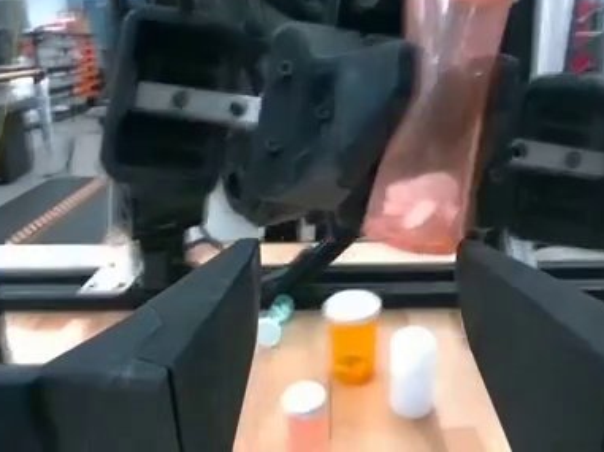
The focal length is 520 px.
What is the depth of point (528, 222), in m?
0.183
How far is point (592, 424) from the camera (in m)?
0.064
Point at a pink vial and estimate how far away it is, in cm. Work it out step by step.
Pixel: (303, 398)
Edge pixels: (286, 419), (329, 414)
Size in pixels = √((329 - 286)² + (419 - 414)²) = 43 px
Actual size ≈ 2.7 cm
Depth = focal length · actual size / size in pixels = 520 · 2.7 / 43 = 32.7 cm
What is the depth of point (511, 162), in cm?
18.0
